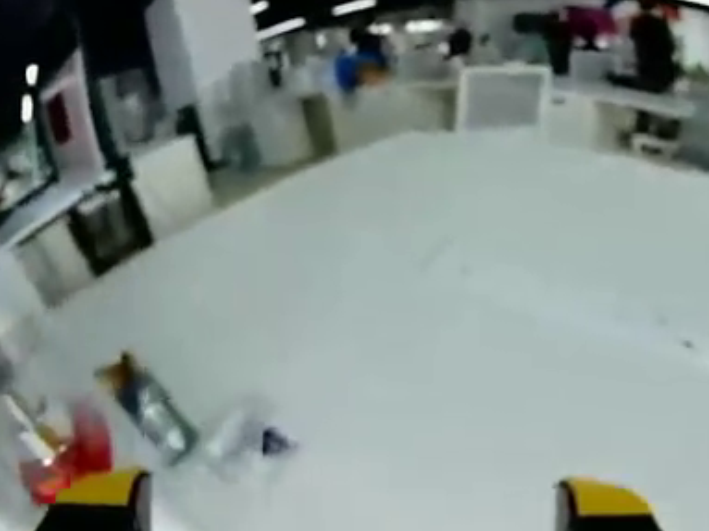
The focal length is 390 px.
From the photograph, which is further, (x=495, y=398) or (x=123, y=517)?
(x=495, y=398)

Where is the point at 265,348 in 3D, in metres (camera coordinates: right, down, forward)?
(-0.075, 0.070, 0.322)

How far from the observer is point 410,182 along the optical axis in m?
0.64

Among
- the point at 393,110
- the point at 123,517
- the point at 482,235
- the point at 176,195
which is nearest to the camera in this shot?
the point at 123,517

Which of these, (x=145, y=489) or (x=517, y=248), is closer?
(x=145, y=489)

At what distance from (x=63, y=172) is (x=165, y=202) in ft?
3.68

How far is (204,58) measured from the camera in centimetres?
373.5

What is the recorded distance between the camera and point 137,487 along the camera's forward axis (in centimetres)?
8.2

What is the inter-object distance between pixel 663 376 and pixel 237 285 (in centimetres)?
42.0

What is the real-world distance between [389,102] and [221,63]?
2.53 m

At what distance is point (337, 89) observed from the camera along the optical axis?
272.1 centimetres

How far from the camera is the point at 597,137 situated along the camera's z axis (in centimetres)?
177.7

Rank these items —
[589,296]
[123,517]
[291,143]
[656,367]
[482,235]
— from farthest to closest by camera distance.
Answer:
[291,143] → [482,235] → [589,296] → [656,367] → [123,517]

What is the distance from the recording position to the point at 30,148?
100.6cm

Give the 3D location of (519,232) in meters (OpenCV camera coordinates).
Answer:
(0.192, -0.042, 0.432)

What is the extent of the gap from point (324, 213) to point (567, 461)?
1.510 ft

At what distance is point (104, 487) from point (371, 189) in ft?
1.94

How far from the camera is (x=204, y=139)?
13.559ft

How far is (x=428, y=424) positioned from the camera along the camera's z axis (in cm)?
22.9

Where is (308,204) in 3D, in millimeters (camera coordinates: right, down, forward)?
(-73, -98, 618)

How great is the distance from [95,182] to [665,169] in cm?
107.8

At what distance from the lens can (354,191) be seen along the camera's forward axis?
633 millimetres
